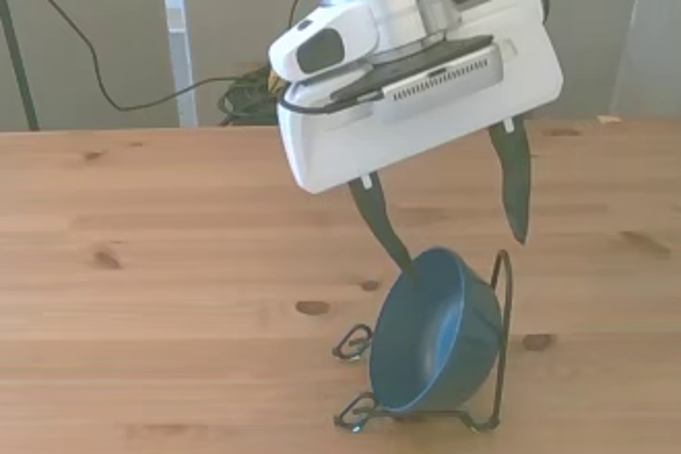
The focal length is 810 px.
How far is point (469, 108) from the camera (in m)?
0.558
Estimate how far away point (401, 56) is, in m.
0.531
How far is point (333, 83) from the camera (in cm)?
53.2
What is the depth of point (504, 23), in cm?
54.6
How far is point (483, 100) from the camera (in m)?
0.558
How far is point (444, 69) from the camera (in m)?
0.552
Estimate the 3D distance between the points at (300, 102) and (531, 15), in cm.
16.8
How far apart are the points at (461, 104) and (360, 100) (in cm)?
7.1
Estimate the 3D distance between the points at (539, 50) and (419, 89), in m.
0.087
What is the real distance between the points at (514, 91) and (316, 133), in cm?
14.1
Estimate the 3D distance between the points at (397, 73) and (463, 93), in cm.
4.9
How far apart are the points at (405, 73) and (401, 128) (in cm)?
3.8
